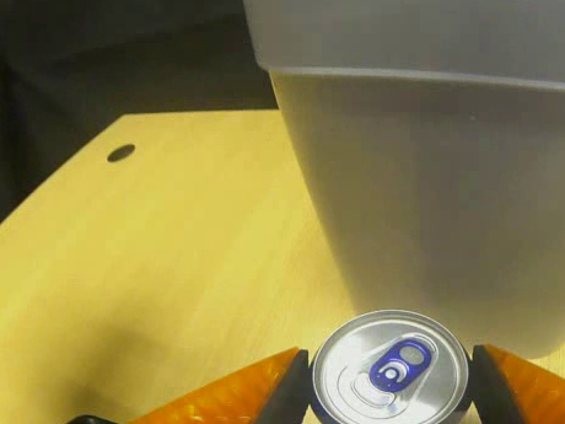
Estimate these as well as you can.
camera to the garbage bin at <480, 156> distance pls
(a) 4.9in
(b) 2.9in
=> a
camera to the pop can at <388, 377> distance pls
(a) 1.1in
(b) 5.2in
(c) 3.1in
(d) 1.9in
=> b
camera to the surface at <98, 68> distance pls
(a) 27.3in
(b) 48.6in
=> a
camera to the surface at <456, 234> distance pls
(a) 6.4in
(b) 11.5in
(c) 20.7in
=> a
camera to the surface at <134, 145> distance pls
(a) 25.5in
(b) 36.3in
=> a
